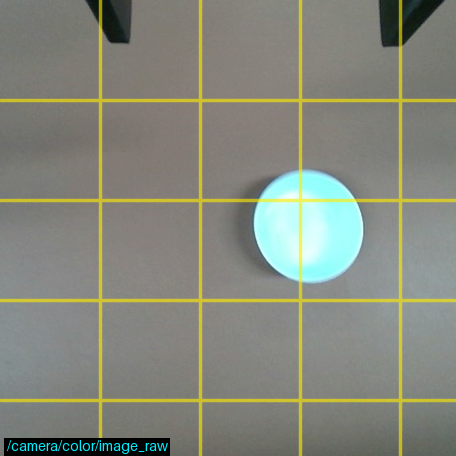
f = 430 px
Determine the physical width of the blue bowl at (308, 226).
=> 12.4 centimetres
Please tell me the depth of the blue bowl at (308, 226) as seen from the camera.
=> 49.9 centimetres
